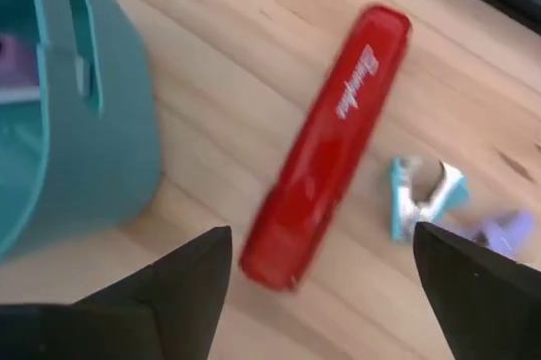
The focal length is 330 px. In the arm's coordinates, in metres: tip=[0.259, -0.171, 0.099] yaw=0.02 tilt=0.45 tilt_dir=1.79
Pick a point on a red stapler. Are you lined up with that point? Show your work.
Red stapler: pixel (327, 148)
Going straight down, the gripper lands at: (326, 226)
Gap right in the picture ≈ 0.000 m
Gap up in the picture ≈ 0.040 m
Picture right, in the arm's axes = (cos(yaw), sin(yaw)) = (cos(0.02), sin(0.02)) = (1.000, 0.020)
Picture up, in the arm's axes = (-sin(yaw), cos(yaw)) = (-0.020, 1.000)
Move = gap right × picture right + gap up × picture up = 0.000 × (1.000, 0.020) + 0.040 × (-0.020, 1.000) = (-0.001, 0.040) m
Goal = tip + move = (0.259, -0.171) + (-0.001, 0.040) = (0.258, -0.131) m
Length of the move = √((-0.001)² + 0.040²) = 0.040 m
Lined up (within 0.02 m)? 0.040 ≥ 0.02, so no
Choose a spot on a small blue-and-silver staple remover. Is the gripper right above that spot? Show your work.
Small blue-and-silver staple remover: pixel (403, 211)
Going straight down, the gripper lands at: (326, 226)
Gap right in the picture ≈ 0.047 m
Gap up in the picture ≈ 0.008 m
Picture right, in the arm's axes = (cos(yaw), sin(yaw)) = (cos(0.02), sin(0.02)) = (1.000, 0.020)
Picture up, in the arm's axes = (-sin(yaw), cos(yaw)) = (-0.020, 1.000)
Move = gap right × picture right + gap up × picture up = 0.047 × (1.000, 0.020) + 0.008 × (-0.020, 1.000) = (0.047, 0.009) m
Goal = tip + move = (0.259, -0.171) + (0.047, 0.009) = (0.306, -0.162) m
Length of the move = √(0.047² + 0.009²) = 0.048 m
Lined up (within 0.02 m)? 0.048 ≥ 0.02, so no
